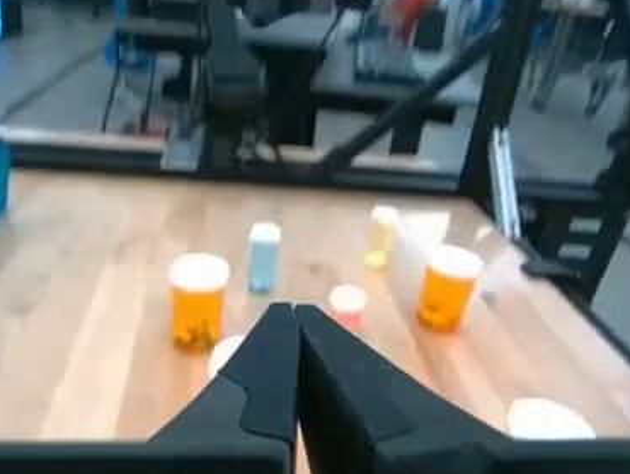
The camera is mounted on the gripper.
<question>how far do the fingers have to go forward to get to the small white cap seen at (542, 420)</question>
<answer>6.2 inches.</answer>
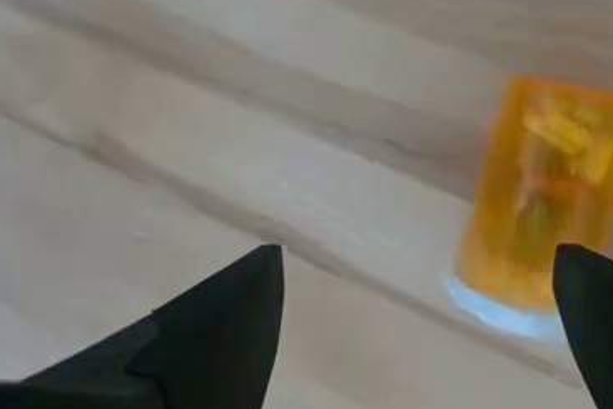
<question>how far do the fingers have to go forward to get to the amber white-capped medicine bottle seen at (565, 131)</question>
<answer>2.3 inches.</answer>
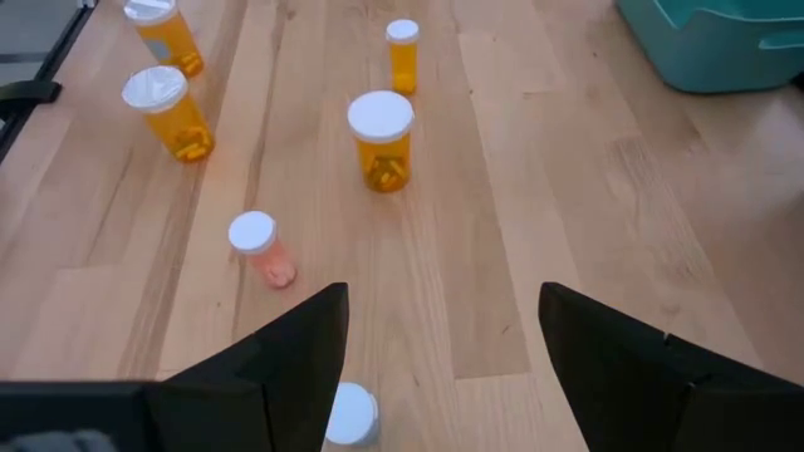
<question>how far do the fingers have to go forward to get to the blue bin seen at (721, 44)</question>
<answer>10.2 inches.</answer>
